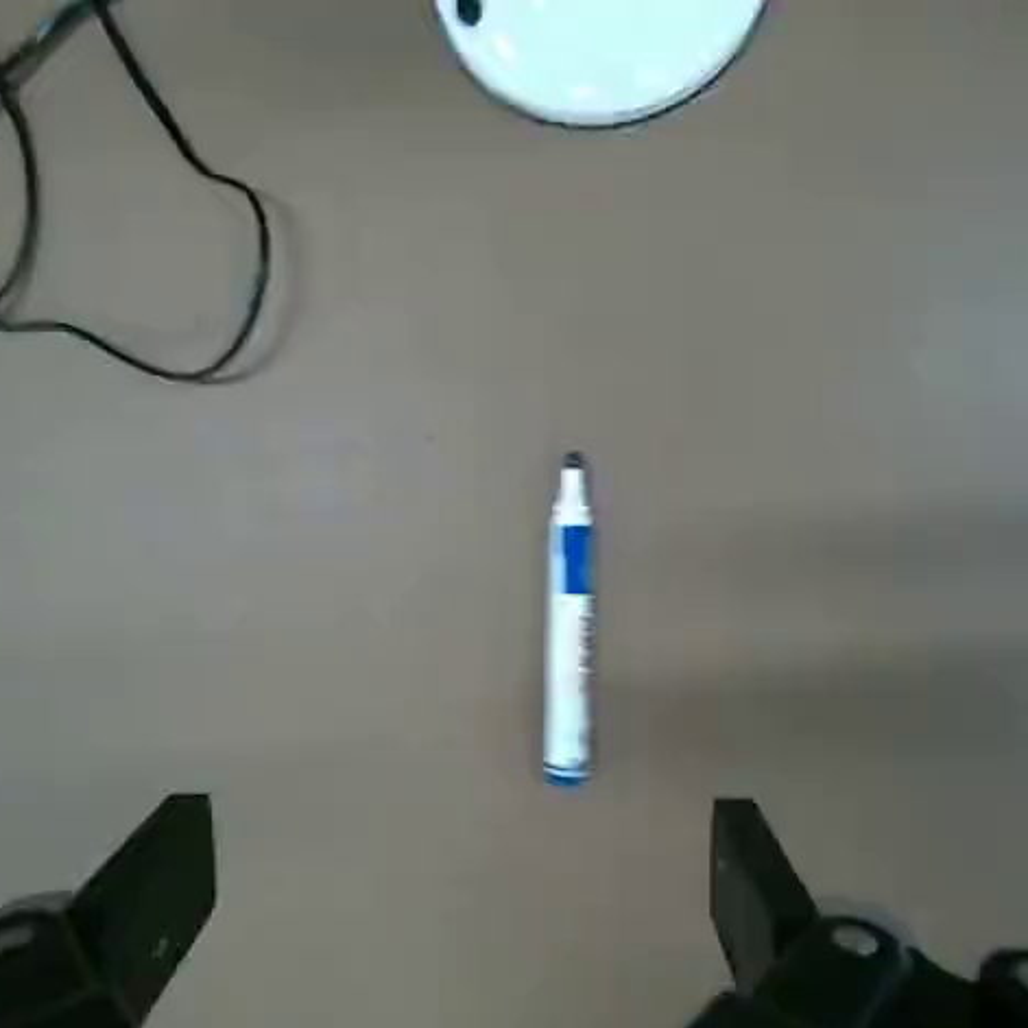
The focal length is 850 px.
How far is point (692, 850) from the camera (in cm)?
35.5
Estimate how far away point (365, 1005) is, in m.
0.371
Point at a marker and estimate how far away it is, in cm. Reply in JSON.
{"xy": [568, 535], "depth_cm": 34.8}
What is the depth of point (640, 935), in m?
0.358
